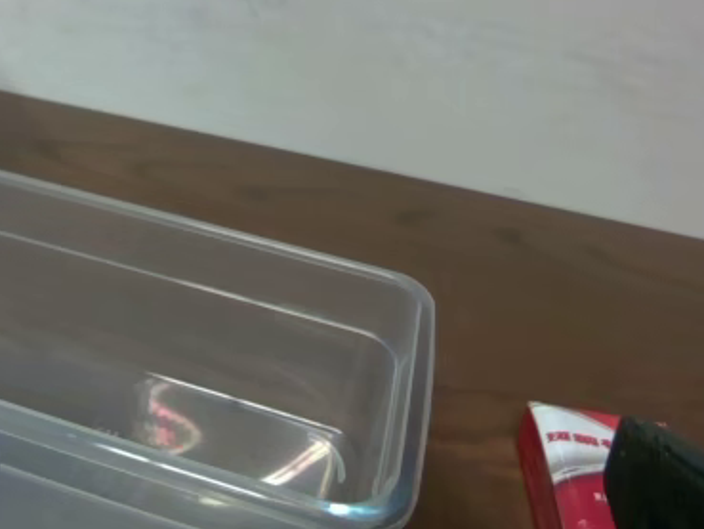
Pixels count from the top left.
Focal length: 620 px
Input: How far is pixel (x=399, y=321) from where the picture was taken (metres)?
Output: 0.282
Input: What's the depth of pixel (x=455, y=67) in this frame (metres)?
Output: 0.552
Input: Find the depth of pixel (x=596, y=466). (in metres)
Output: 0.301
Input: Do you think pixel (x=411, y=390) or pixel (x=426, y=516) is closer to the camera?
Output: pixel (x=411, y=390)
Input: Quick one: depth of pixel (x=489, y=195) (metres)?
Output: 0.614
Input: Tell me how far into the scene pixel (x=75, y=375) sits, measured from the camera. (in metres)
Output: 0.328
